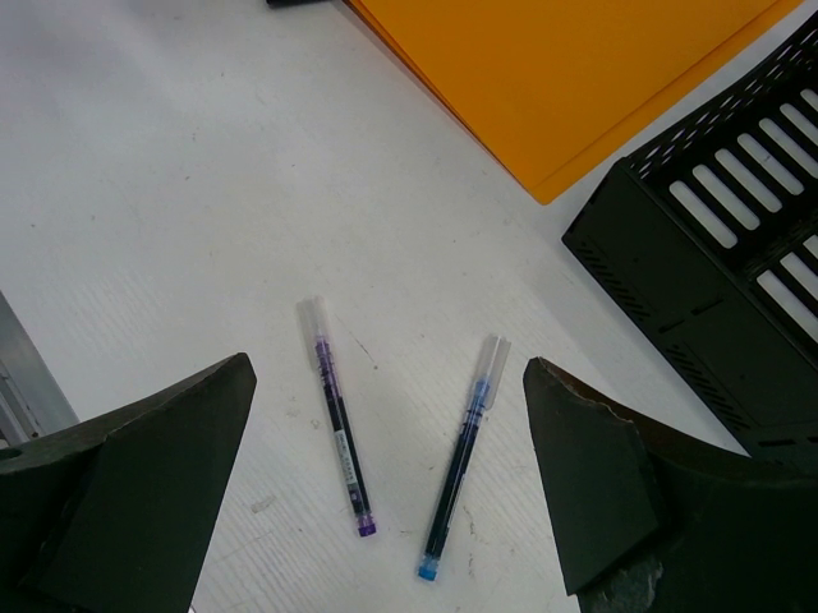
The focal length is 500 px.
Prompt: If I flick the orange folder sideways toward whichever left-or-right border of the image is closest, does it go right or left? Answer in JSON.
Response: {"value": "right"}

Prompt: To swap the places of the purple pen at pixel (313, 313) and the blue pen at pixel (495, 348), which way in the image must the blue pen at pixel (495, 348) move, left or right? Answer in JSON.
Response: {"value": "left"}

Prompt: Which direction, right or left, in the image should the blue pen at pixel (495, 348) be carried to place it onto the purple pen at pixel (313, 313)? Answer in JSON.
Response: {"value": "left"}

Prompt: From the camera's view, if the gripper moved a little leftward, would the space between it and the orange folder get larger or smaller? Answer in JSON.
Response: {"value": "larger"}

